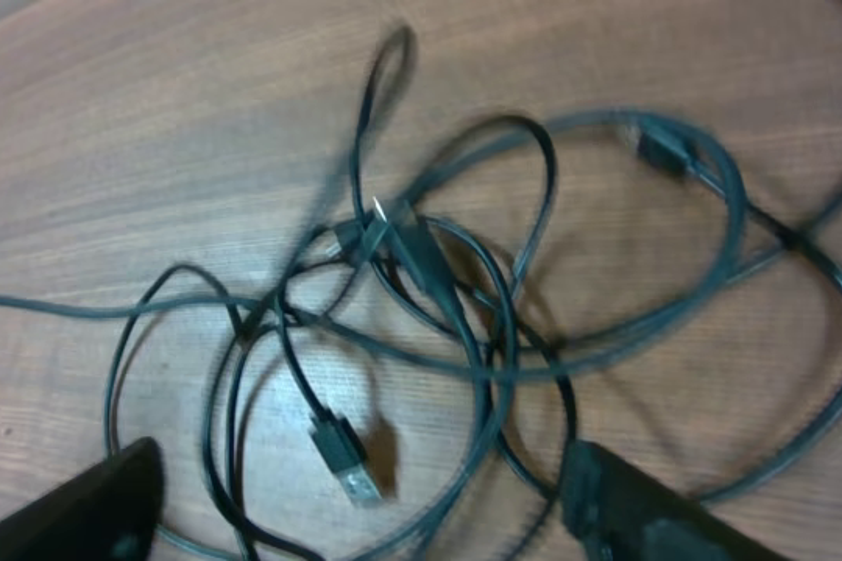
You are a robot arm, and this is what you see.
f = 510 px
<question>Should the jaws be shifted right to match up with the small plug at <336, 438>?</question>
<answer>No.</answer>
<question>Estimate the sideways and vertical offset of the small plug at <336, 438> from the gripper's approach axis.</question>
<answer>Move the gripper 12 millimeters left and 48 millimeters down.</answer>
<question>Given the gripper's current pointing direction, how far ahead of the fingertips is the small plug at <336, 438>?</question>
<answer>About 60 millimeters, forward only.</answer>
